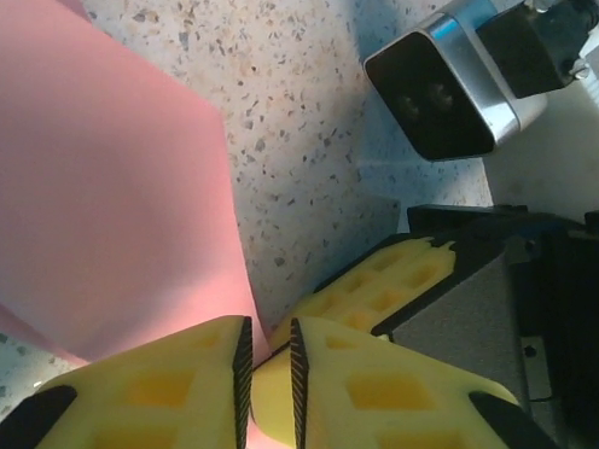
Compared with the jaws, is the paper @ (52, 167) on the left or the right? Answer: left
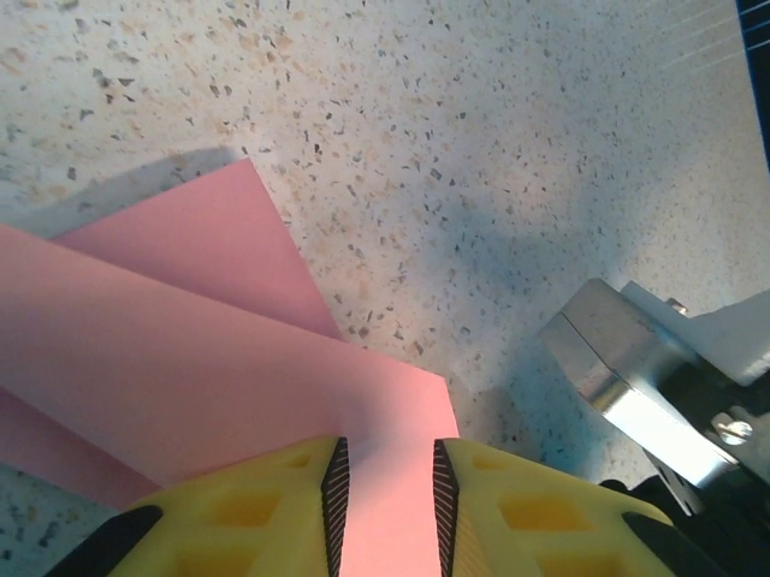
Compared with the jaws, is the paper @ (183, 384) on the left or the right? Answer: left
